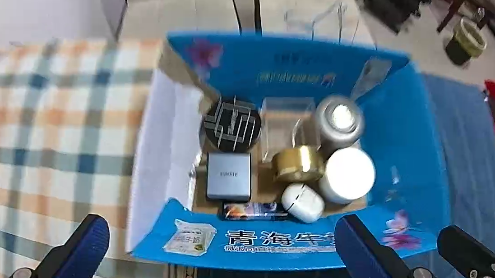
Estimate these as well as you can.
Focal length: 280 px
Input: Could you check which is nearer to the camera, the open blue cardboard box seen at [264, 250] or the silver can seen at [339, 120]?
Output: the open blue cardboard box
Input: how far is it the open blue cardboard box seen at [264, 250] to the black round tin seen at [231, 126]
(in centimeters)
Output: 16.7 centimeters
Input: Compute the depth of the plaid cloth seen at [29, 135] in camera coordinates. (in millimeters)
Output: 390 millimeters
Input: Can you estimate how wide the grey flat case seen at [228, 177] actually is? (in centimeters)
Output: 5.4 centimeters
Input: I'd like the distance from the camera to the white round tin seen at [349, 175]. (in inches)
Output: 12.2 inches
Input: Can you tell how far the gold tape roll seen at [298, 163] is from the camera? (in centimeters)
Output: 30.9 centimeters
